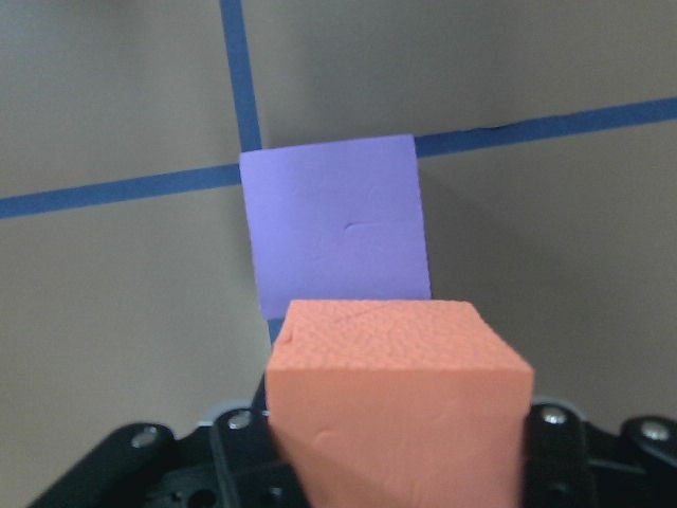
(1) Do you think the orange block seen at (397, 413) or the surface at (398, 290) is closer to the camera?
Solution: Closer: the orange block seen at (397, 413)
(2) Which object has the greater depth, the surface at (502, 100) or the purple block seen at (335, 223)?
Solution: That would be the surface at (502, 100).
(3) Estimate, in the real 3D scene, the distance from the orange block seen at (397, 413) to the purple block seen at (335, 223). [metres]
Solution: Somewhere around 0.077m.
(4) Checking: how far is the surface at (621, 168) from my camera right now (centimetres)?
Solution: Roughly 22.7cm.
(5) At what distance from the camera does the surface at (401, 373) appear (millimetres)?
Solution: 107mm or so.
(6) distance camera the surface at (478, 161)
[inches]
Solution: 9.0in.
